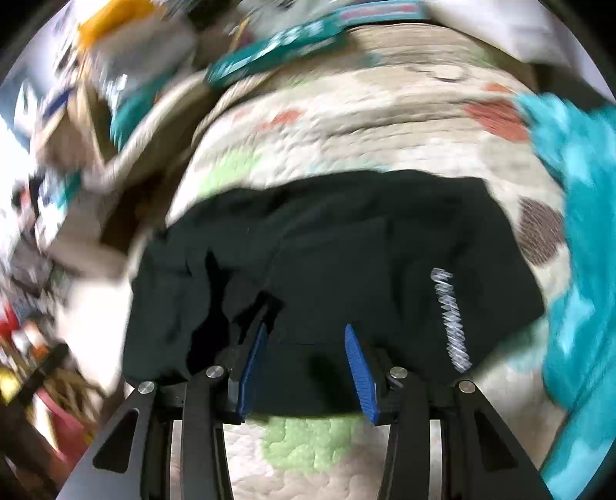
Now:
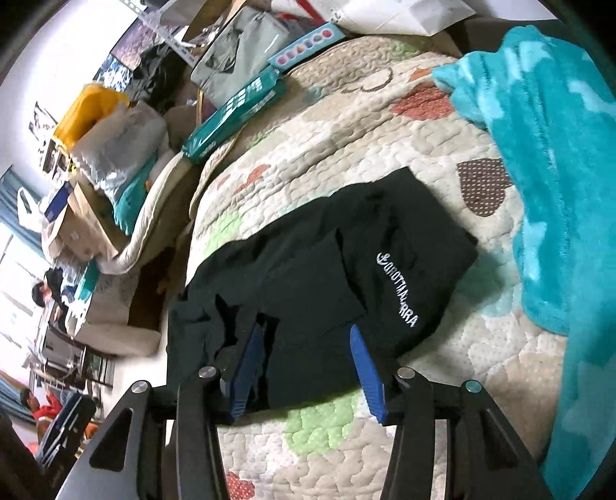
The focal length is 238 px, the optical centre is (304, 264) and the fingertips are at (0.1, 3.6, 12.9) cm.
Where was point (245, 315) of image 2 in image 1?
[241, 286]
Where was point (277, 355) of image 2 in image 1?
[273, 350]
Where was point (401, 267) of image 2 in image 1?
[461, 294]
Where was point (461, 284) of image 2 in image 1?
[510, 335]
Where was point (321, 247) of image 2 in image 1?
[361, 232]
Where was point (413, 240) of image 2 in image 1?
[481, 268]
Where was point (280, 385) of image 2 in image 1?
[272, 386]
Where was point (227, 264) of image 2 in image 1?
[230, 211]
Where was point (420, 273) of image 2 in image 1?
[482, 311]
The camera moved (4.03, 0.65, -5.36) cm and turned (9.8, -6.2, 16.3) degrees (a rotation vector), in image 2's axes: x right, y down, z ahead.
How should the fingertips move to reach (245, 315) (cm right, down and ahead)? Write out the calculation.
Same point in image 1: (241, 286)
Lens distortion: small
With the camera's turn undone = (241, 286) rotated by (-9.8, 6.2, -16.3) degrees = (280, 340)
Shift in x = 280 - 245 = 35 px
Pixels from centre = 280 - 304 = -24 px
Depth = (focal length * move right - pixels from centre * move ahead) / shift = (238 * 4.03 - (-24) * (-5.36)) / 35 = (959.14 - 128.64) / 35 = 830.5 / 35 = 23.7 cm
Right of the camera: about -6.1 cm
Down from the camera: about 5.2 cm
Offset = (right, down, depth) - fingertips = (-6.1, 5.2, 23.7) - (0.1, 3.6, 12.9) = (-6.2, 1.6, 10.8) cm
If I closed now, would that point be between the fingertips? no
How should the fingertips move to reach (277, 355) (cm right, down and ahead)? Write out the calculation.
Same point in image 1: (273, 350)
Lens distortion: small
With the camera's turn undone = (273, 350) rotated by (-9.8, 6.2, -16.3) degrees = (331, 401)
Shift in x = 331 - 277 = 54 px
Pixels from centre = 331 - 304 = 27 px
Depth = (focal length * move right - pixels from centre * move ahead) / shift = (238 * 4.03 - 27 * (-5.36)) / 54 = (959.14 - (-144.72)) / 54 = 1103.86 / 54 = 20.4 cm
Right of the camera: about -2.5 cm
Down from the camera: about 8.3 cm
Offset = (right, down, depth) - fingertips = (-2.5, 8.3, 20.4) - (0.1, 3.6, 12.9) = (-2.6, 4.7, 7.5) cm
If I closed now, would that point be between the fingertips? no
